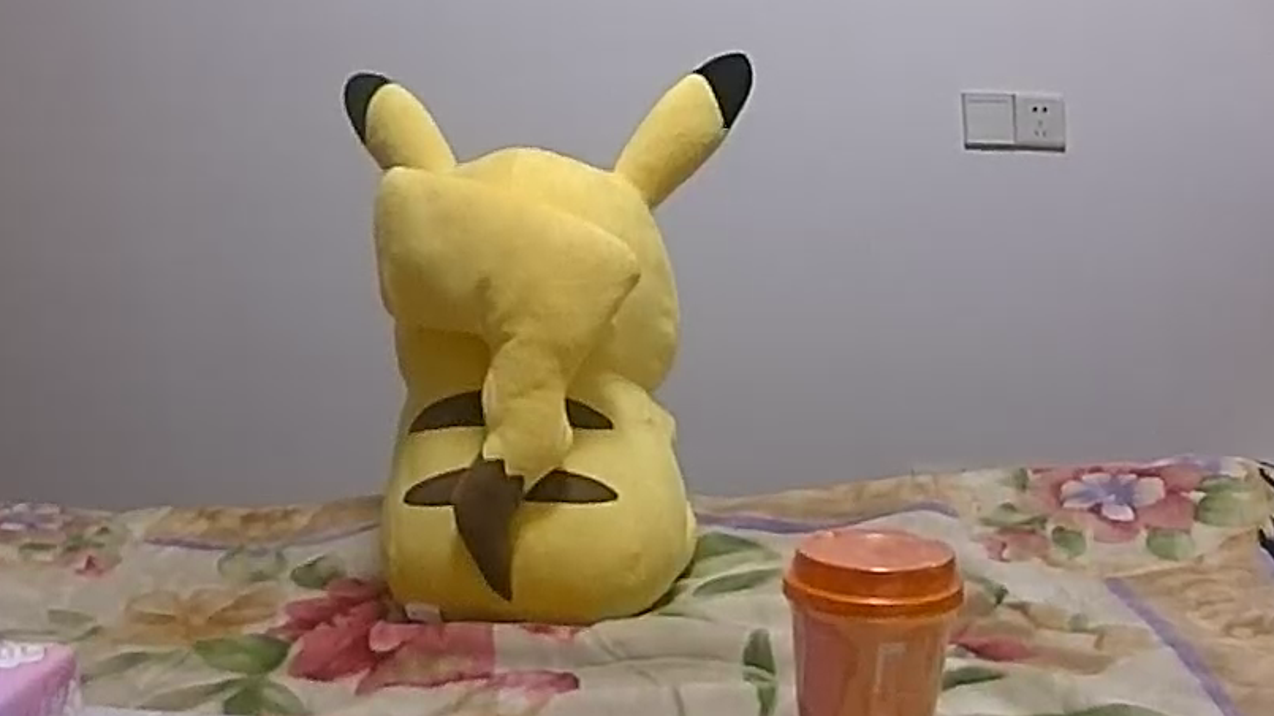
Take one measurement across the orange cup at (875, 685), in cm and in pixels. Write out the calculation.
Physical span ≈ 6.5 cm
Opposite edges: (796, 685), (940, 685)
Span in the image = 940 - 796 = 144 px
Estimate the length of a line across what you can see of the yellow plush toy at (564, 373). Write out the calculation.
Physical span ≈ 35.4 cm
Opposite edges: (552, 154), (578, 621)
Span in the image = sqrt((578 - 552)^2 + (621 - 154)^2) = 468 px
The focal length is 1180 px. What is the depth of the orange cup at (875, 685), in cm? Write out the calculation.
Depth = focal length * physical span / span in the image = 1180 * 6.5 / 144 = 53.3 cm
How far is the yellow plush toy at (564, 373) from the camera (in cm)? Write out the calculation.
Depth = focal length * physical span / span in the image = 1180 * 35.4 / 468 = 89.3 cm
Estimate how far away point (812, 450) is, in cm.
186.9
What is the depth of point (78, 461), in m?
1.990
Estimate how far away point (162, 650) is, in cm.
84.9
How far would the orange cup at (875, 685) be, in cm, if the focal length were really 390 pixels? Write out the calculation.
Depth = focal length * physical span / span in the image = 390 * 6.5 / 144 = 17.6 cm
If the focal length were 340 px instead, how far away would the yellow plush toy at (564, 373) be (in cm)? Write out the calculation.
Depth = focal length * physical span / span in the image = 340 * 35.4 / 468 = 25.7 cm
